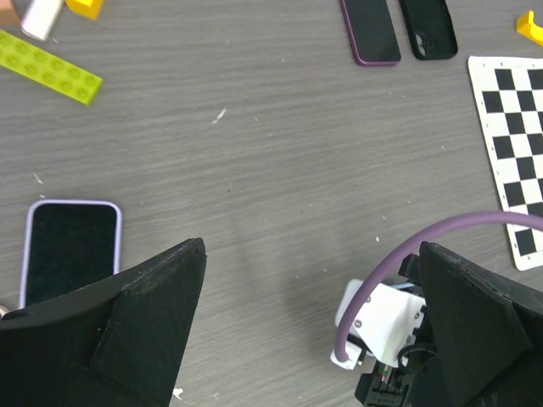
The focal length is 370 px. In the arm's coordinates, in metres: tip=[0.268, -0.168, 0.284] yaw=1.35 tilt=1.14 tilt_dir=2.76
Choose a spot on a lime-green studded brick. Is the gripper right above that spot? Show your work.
Lime-green studded brick: at (8, 51)
Going straight down, the gripper lands at: (229, 275)
Error right in the picture ~ -0.222 m
Error up in the picture ~ 0.205 m
Picture right, in the arm's axes = (cos(yaw), sin(yaw)) = (cos(1.35), sin(1.35)) = (0.219, 0.976)
Picture up, in the arm's axes = (-sin(yaw), cos(yaw)) = (-0.976, 0.219)
Move = error right * picture right + error up * picture up = -0.222 * (0.219, 0.976) + 0.205 * (-0.976, 0.219) = (-0.249, -0.172) m
New position = tip + move = (0.268, -0.168) + (-0.249, -0.172) = (0.019, -0.340) m
Length of the move = sqrt((-0.249)**2 + (-0.172)**2) = 0.303 m
Lined up (within 0.02 m)? 0.303 >= 0.02, so no
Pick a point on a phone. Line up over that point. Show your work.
Phone: at (70, 258)
Going straight down, the gripper lands at: (229, 275)
Error right in the picture ~ -0.146 m
Error up in the picture ~ 0.012 m
Picture right, in the arm's axes = (cos(yaw), sin(yaw)) = (cos(1.35), sin(1.35)) = (0.219, 0.976)
Picture up, in the arm's axes = (-sin(yaw), cos(yaw)) = (-0.976, 0.219)
Move = error right * picture right + error up * picture up = -0.146 * (0.219, 0.976) + 0.012 * (-0.976, 0.219) = (-0.044, -0.140) m
New position = tip + move = (0.268, -0.168) + (-0.044, -0.140) = (0.224, -0.308) m
Length of the move = sqrt((-0.044)**2 + (-0.140)**2) = 0.147 m
Already lined up (within 0.02 m)? 0.147 >= 0.02, so no
